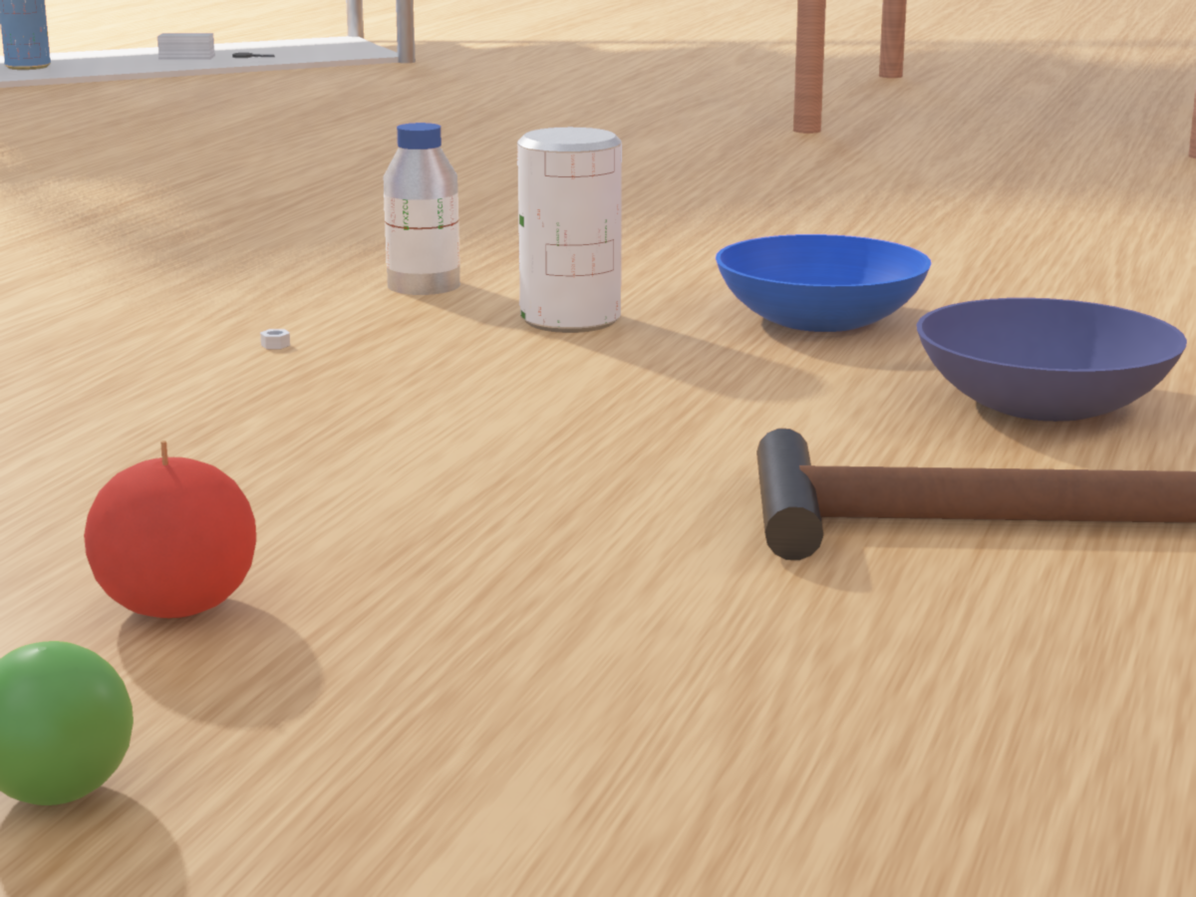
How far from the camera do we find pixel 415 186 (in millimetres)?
1298

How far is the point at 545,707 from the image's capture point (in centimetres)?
74.5

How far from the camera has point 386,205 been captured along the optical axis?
131.7 centimetres

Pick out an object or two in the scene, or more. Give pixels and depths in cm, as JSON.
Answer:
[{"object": "hammer", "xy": [950, 494], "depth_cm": 91.4}, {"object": "bowl", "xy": [822, 268], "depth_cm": 131.2}]

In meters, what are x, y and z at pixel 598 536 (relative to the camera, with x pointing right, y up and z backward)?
(0.000, -0.042, -0.909)

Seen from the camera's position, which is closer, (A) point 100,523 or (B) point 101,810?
(B) point 101,810

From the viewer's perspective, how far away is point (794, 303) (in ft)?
3.938

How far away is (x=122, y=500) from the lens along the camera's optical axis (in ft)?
2.603

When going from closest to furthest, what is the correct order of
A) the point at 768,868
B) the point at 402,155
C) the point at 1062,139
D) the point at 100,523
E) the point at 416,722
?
1. the point at 768,868
2. the point at 416,722
3. the point at 100,523
4. the point at 402,155
5. the point at 1062,139

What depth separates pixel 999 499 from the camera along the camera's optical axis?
91.3 centimetres

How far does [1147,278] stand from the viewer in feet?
4.479

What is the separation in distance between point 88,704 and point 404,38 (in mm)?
1786

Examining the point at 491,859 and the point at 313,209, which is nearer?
the point at 491,859

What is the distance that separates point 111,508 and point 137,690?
0.266ft

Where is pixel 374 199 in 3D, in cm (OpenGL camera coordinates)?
(-18.8, 20.9, -161.3)

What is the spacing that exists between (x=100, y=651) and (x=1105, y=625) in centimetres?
42.1

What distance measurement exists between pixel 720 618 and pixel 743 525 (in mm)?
108

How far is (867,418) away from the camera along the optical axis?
3.524ft
